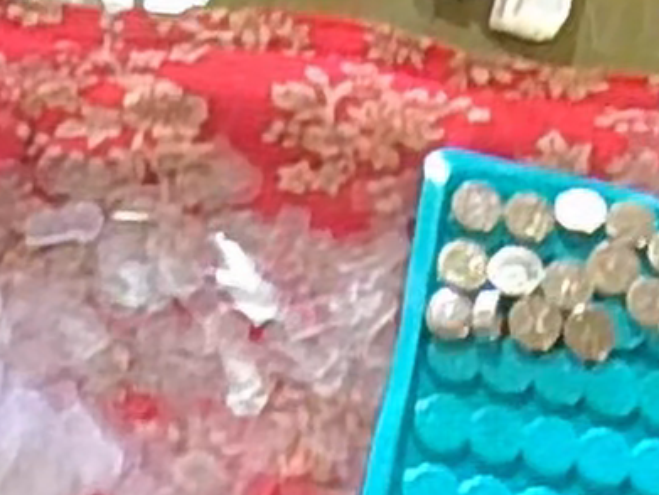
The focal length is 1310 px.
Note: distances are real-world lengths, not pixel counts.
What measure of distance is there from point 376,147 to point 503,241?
0.036 meters

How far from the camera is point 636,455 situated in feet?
0.933

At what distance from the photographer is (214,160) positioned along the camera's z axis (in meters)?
0.305

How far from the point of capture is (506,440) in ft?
0.932

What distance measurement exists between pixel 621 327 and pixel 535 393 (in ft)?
0.080

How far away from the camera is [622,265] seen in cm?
29.3

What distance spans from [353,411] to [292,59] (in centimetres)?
8.5

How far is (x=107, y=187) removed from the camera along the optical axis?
303mm

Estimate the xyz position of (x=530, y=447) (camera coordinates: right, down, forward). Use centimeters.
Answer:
(4.3, 4.3, 28.4)

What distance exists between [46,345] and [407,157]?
92mm

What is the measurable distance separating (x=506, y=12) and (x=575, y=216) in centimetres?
6.2

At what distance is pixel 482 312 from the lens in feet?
0.942

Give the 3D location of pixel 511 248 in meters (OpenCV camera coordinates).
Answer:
(0.041, 0.000, 0.294)

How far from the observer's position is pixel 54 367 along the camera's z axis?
0.286 m

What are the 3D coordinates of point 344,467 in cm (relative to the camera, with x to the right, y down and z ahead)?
(0.3, 4.7, 28.3)

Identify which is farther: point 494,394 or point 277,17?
point 277,17

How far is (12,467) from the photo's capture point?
277mm

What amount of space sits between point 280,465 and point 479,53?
114 millimetres

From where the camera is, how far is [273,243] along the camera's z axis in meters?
0.299
